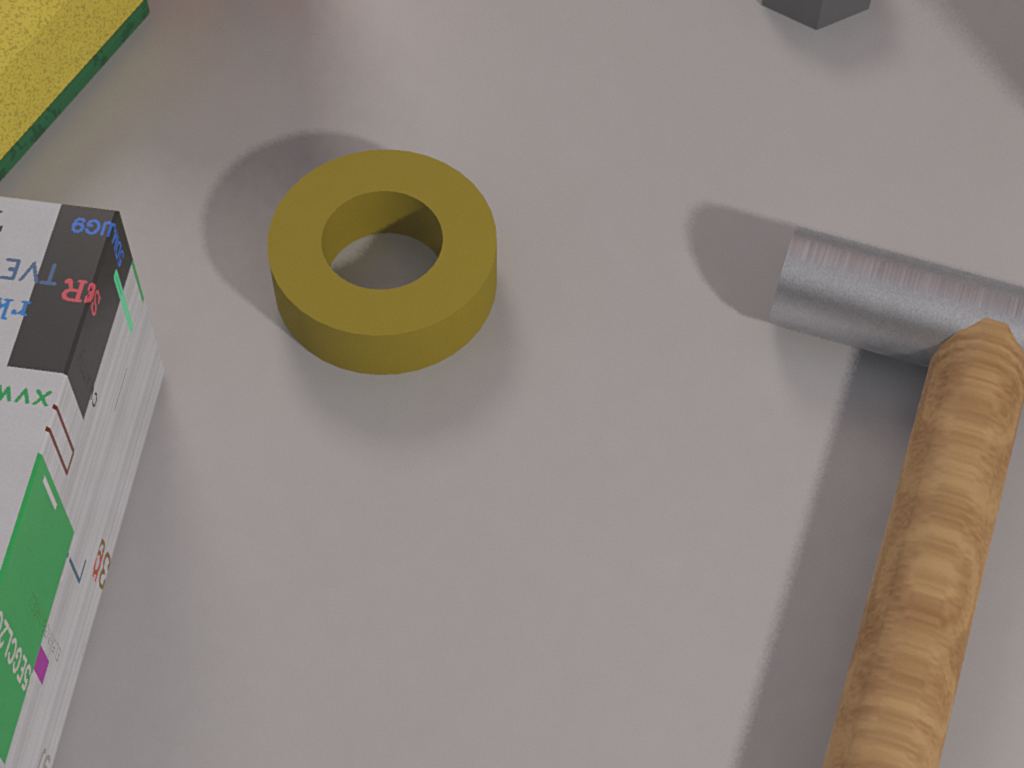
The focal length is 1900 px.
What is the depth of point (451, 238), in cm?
49.8
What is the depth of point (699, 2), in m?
0.568
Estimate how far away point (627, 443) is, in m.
0.488
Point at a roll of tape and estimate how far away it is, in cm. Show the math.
Location: (393, 315)
Edge pixels: (269, 262), (496, 262)
Apparent span = 496 - 269 = 227 px
True span ≈ 5.9 cm
Distance = focal length * true span / apparent span = 1900 * 5.9 / 227 = 49.4 cm
